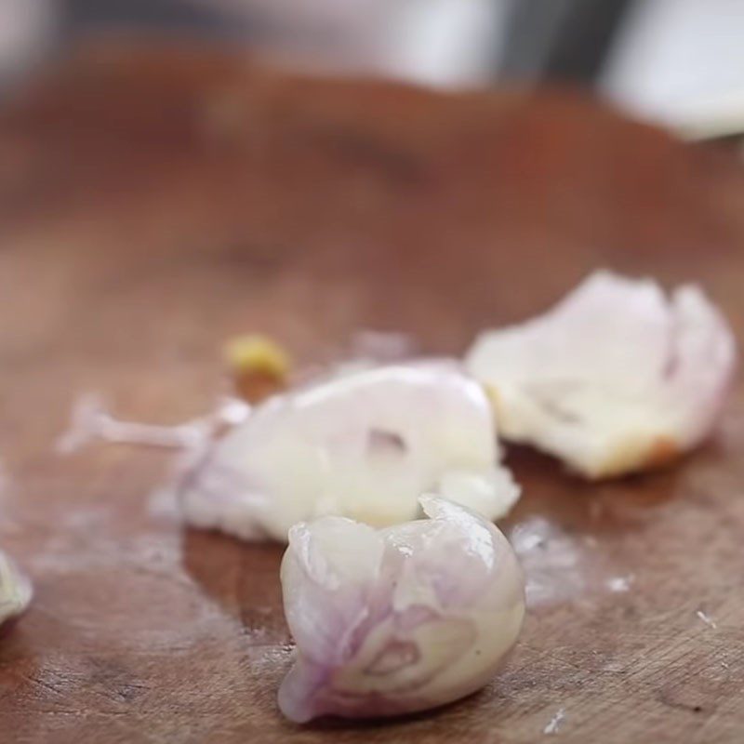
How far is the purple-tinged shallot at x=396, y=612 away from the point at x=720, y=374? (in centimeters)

5.6 cm.

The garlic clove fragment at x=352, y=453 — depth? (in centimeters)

19.2 cm.

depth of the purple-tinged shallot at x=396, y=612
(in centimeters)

16.4 cm.

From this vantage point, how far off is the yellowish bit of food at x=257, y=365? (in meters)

0.223 m.

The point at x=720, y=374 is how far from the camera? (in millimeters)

205 mm.

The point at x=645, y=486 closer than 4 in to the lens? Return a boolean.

False

